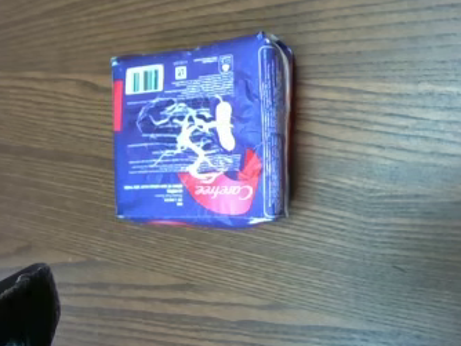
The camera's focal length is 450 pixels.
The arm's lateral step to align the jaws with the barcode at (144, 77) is 9.0 cm left.
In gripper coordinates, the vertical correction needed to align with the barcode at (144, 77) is 2.8 cm down.
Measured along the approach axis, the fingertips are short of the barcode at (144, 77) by 22.8 cm.
